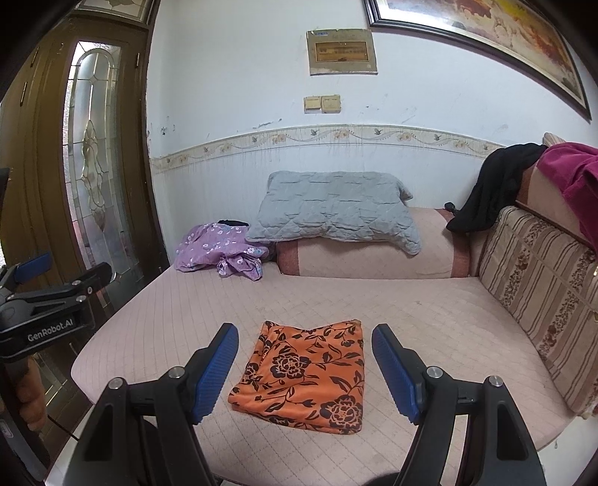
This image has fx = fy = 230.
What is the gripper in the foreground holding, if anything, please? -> Nothing at all
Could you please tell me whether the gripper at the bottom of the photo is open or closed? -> The gripper is open.
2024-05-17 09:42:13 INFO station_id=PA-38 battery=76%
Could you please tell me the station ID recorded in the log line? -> The station ID recorded in the log line is PA-38.
Find which of the spot at pixel [369, 446] and the spot at pixel [459, 114] lies farther from the camera. -> The spot at pixel [459, 114]
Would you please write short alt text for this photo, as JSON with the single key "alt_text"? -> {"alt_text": "A folded orange cloth with dark flowers lies on a pale pink cushioned surface, with pillows and clothes behind it."}
Tell me the distance between the camera and the pink mattress @ [430, 310]. (in cm) A rough figure will do. -> 62 centimetres
Is distance camera to the grey pillow @ [333, 208] smaller than 100 centimetres? -> Yes
Which is closest to the camera between the spot at pixel [447, 180] and the spot at pixel [142, 283]? -> The spot at pixel [447, 180]
